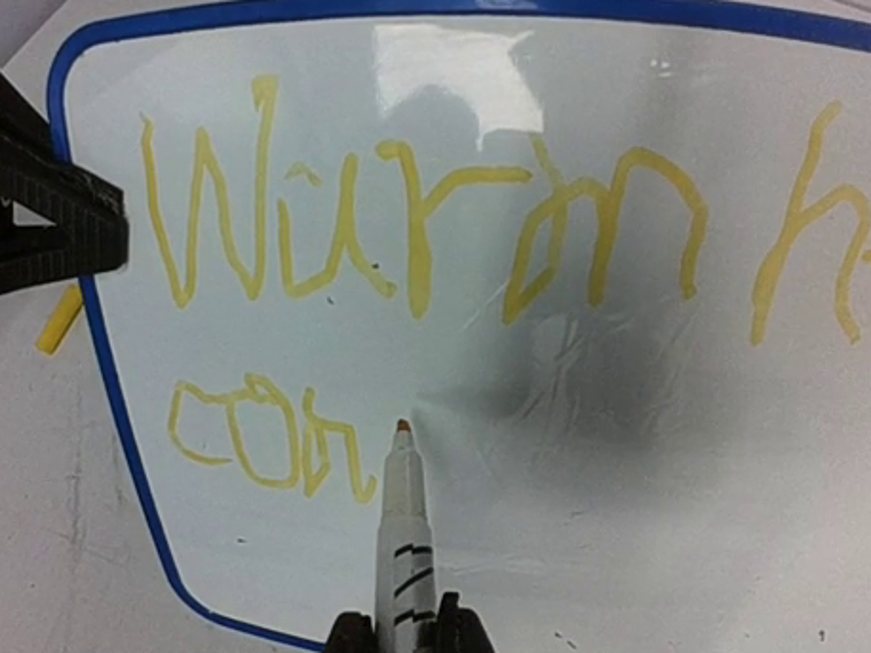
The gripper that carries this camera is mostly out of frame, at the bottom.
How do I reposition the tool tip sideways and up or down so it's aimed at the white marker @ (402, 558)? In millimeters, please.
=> 2 millimetres to the left and 3 millimetres up.
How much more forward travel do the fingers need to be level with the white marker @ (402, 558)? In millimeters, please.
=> Approx. 14 millimetres.
